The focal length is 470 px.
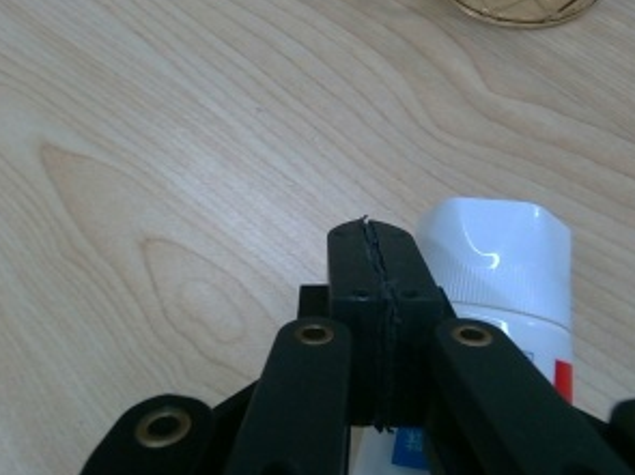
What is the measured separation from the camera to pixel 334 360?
0.216 feet

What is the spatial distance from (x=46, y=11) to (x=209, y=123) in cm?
9.5

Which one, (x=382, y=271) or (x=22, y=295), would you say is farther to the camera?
(x=22, y=295)

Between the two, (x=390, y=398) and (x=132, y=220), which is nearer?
(x=390, y=398)

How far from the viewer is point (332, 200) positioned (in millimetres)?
148

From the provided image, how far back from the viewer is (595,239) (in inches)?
5.40

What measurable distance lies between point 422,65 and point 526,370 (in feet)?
0.43

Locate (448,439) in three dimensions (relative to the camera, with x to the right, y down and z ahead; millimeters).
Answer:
(19, 30, 69)

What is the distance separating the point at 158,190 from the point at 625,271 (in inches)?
5.70

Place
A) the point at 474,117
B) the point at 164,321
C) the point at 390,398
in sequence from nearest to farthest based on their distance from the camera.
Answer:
1. the point at 390,398
2. the point at 164,321
3. the point at 474,117

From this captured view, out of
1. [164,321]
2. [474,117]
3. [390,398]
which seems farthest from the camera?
[474,117]

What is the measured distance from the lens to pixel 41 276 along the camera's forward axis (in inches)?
5.67

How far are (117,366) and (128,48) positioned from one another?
0.396ft

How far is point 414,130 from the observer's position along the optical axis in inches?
6.16

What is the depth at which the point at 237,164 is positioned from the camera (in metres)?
0.16

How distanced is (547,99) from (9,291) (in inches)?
7.25

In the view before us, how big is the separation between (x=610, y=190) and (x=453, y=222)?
80 millimetres

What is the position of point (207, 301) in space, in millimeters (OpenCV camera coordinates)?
(-32, 19, 137)

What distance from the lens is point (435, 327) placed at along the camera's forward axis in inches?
2.88

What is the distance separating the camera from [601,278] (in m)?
0.13

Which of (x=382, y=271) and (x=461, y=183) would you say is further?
(x=461, y=183)

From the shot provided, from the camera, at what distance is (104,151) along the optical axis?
0.16 metres

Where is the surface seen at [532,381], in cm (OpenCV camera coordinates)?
(2.8, 1.9, 6.0)
